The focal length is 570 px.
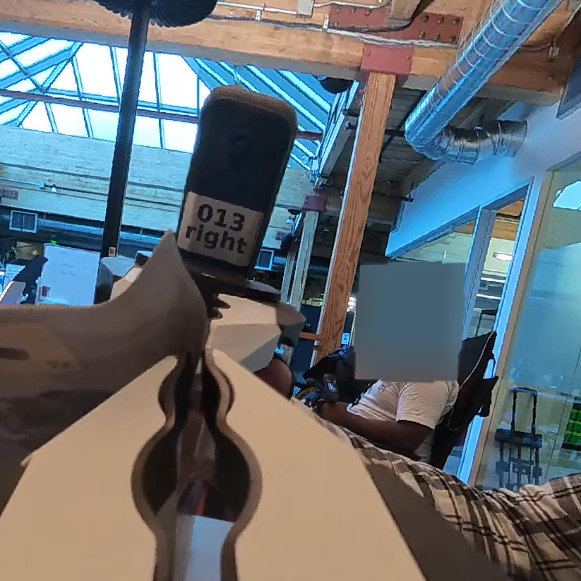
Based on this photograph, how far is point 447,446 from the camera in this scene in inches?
85.54

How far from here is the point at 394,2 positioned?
14.238ft

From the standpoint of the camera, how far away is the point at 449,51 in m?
4.596

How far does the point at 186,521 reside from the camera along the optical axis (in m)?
0.196

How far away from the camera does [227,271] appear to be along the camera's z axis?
302 millimetres

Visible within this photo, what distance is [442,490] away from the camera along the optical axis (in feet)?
1.572
